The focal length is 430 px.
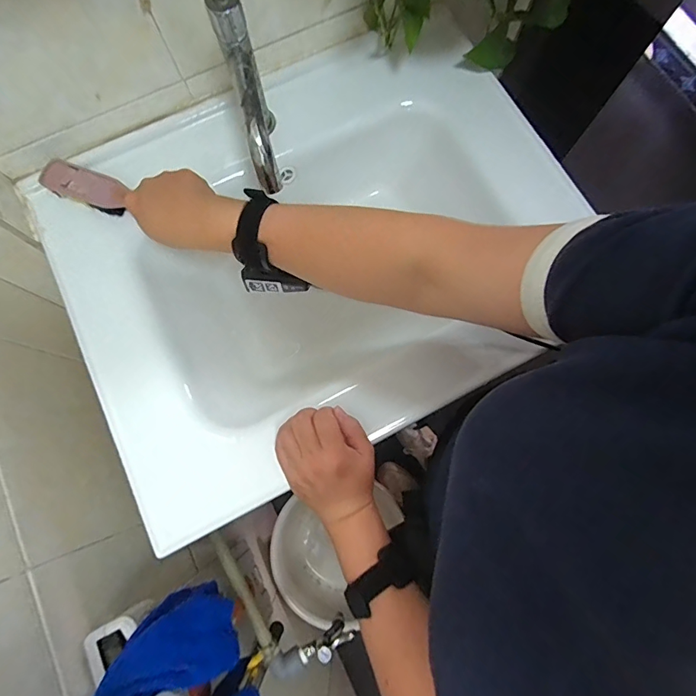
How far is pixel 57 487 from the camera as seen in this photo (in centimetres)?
47.5

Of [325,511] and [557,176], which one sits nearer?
[325,511]

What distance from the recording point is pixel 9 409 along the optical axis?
0.464m

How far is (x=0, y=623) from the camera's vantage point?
339mm

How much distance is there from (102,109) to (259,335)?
1.058ft

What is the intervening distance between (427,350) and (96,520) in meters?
0.431

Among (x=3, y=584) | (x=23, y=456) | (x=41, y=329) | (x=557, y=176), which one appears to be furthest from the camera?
(x=41, y=329)

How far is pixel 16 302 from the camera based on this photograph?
563 millimetres

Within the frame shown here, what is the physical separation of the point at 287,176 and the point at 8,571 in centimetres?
49.9

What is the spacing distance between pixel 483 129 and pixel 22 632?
27.01 inches

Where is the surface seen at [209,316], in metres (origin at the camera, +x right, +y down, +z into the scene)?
(-0.180, -0.042, 0.562)

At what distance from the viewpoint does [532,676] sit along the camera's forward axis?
8.20 inches

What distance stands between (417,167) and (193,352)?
38.3cm

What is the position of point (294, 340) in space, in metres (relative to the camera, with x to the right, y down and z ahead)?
(-0.075, -0.012, 0.611)

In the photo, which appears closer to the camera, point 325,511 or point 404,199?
point 325,511

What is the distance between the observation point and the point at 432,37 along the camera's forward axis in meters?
0.629

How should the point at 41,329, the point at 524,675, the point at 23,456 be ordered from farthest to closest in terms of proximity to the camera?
1. the point at 41,329
2. the point at 23,456
3. the point at 524,675

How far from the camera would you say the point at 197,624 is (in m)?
0.419

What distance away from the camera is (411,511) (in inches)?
19.13

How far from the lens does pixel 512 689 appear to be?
0.699 feet

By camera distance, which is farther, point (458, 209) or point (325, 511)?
point (458, 209)

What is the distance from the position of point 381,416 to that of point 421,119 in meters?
0.386

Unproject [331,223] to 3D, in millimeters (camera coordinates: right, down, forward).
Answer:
(-13, -104, 354)
